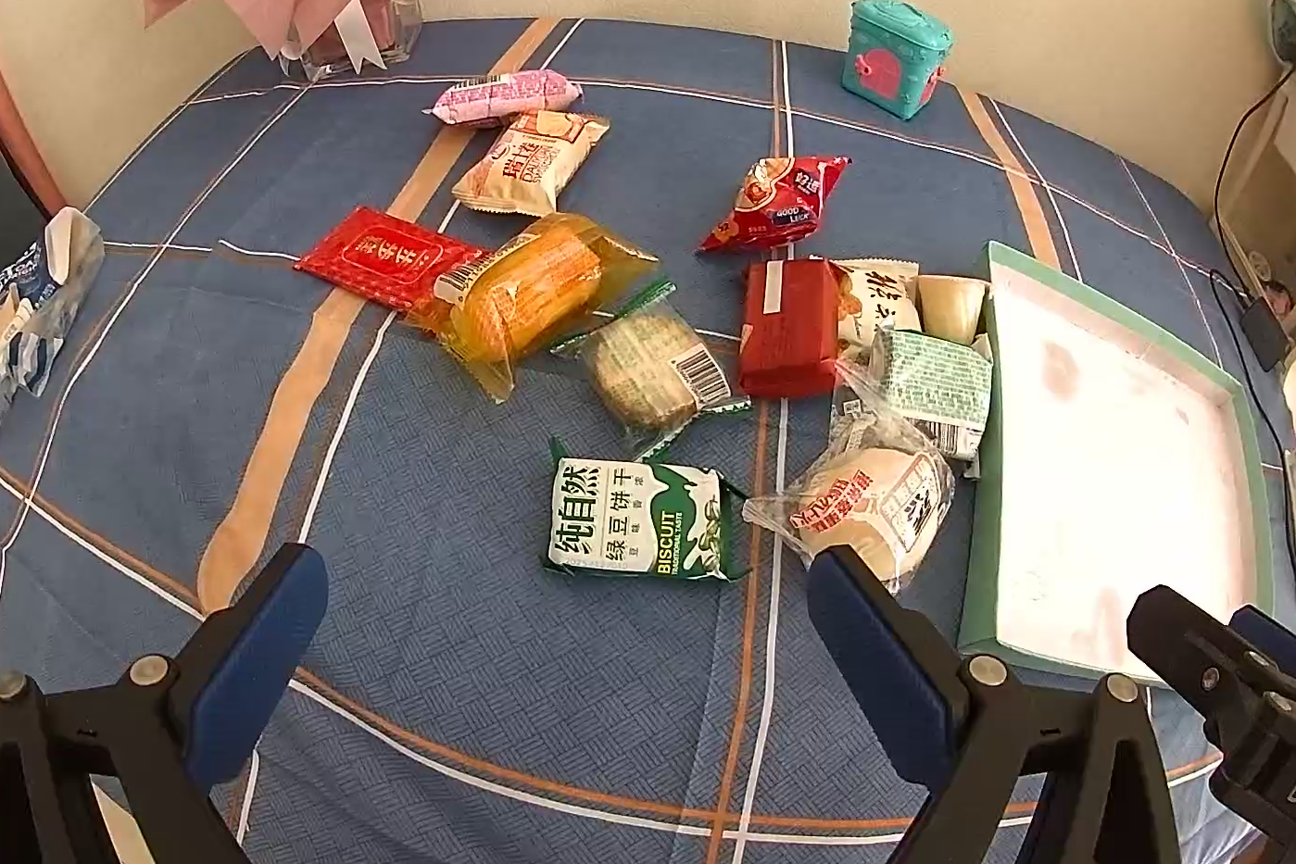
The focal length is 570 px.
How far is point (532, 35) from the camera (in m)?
0.465
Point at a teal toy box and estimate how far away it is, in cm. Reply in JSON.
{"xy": [896, 56], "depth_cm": 33.6}
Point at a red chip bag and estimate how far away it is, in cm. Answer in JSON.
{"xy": [780, 202], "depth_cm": 25.6}
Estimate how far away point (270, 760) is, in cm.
17.0
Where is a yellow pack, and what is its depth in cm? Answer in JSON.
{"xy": [534, 297], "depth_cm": 24.1}
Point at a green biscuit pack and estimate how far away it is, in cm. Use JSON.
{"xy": [634, 521], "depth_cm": 19.6}
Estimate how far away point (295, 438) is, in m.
0.251
